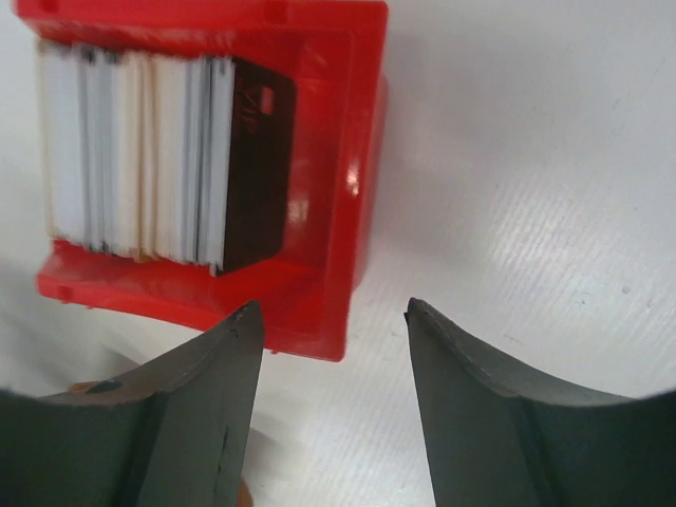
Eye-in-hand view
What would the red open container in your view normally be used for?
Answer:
It is used for holding and organising small items.
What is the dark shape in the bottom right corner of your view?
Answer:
One of your gripper fingers
Which object, the spot at column 349, row 193 or the dark card at column 258, row 158, has more distance to the camera?
Answer:
The dark card at column 258, row 158.
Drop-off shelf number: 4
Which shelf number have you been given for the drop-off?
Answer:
The drop-off is shelf number 4.
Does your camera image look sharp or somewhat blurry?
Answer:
Somewhat blurry
What is the Euclidean distance between the dark card at column 258, row 158 and the spot at column 319, row 350?
Answer:
About 3.5 inches.
